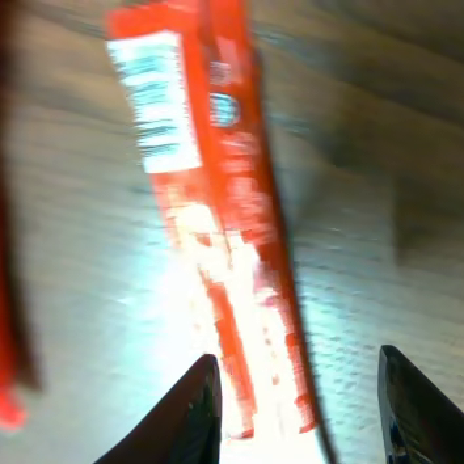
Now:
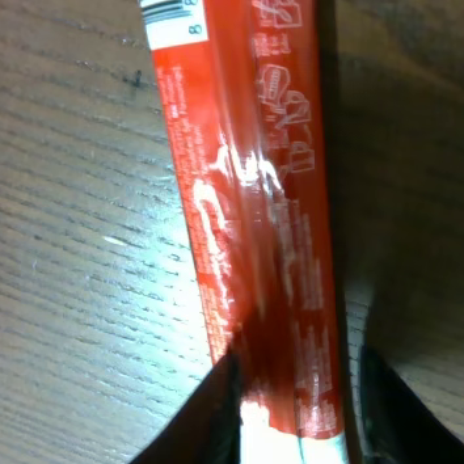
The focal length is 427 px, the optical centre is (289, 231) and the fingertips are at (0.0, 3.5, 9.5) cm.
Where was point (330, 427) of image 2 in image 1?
[305, 425]
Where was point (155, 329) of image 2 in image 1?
[165, 363]
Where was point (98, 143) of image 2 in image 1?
[115, 233]
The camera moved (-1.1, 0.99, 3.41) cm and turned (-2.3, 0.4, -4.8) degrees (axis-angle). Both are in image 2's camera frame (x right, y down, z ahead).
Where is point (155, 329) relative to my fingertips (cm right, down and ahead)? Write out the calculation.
In image 1: (165, 363)
Lens distortion: small
Corrected for the turn = (165, 363) rotated by (2.3, -0.4, 4.8) degrees = (153, 334)
Disparity in y = 334 - 329 = 5 px, too small to triangulate
Depth by eye ≈ 10.3 cm
Right of the camera = (x - centre x) · depth / focal length = (155 - 289) · 10.3 / 427 = -3.2 cm
Down from the camera = (y - centre y) · depth / focal length = (329 - 231) · 10.3 / 427 = 2.4 cm
Offset = (right, down, depth) - fingertips = (-3.2, 2.4, 10.3) - (0.0, 3.5, 9.5) = (-3.2, -1.1, 0.8) cm
Would closing now pinch that exact spot? maybe
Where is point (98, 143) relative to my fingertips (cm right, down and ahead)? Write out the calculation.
In image 1: (115, 233)
Lens distortion: small
Corrected for the turn = (115, 233) rotated by (2.3, -0.4, 4.8) degrees = (112, 201)
Disparity in y = 201 - 143 = 58 px
Pixels from centre = 201 - 231 = -30 px
Depth = (focal length · move down - pixels from centre · move ahead) / disparity = (427 · 0.99 - (-30) · 3.41) / 58 = (422.73 - (-102.3)) / 58 = 525.03 / 58 = 9.1 cm
Right of the camera = (x - centre x) · depth / focal length = (98 - 289) · 9.1 / 427 = -4.1 cm
Down from the camera = (y - centre y) · depth / focal length = (143 - 231) · 9.1 / 427 = -1.9 cm
Offset = (right, down, depth) - fingertips = (-4.1, -1.9, 9.1) - (0.0, 3.5, 9.5) = (-4.1, -5.4, -0.4) cm
Would closing now pinch that exact spot? no
